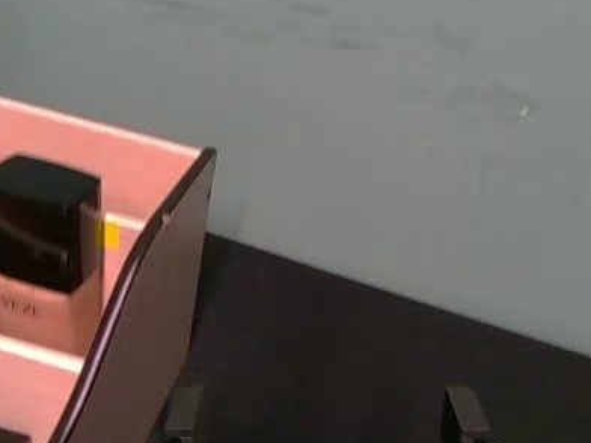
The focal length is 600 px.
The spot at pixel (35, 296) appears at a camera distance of 0.23 m.
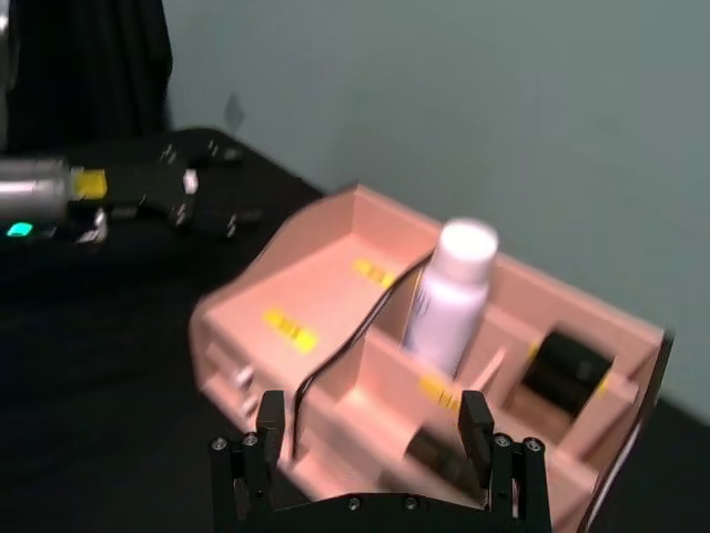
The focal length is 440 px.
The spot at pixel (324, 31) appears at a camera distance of 0.59 m.
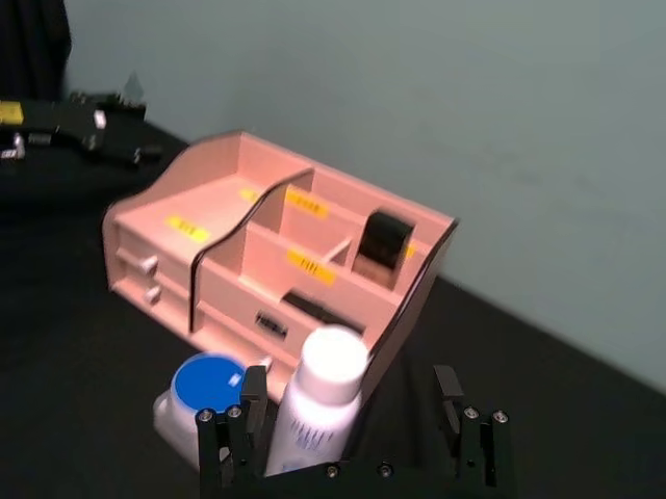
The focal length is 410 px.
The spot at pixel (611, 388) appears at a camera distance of 0.45 m.
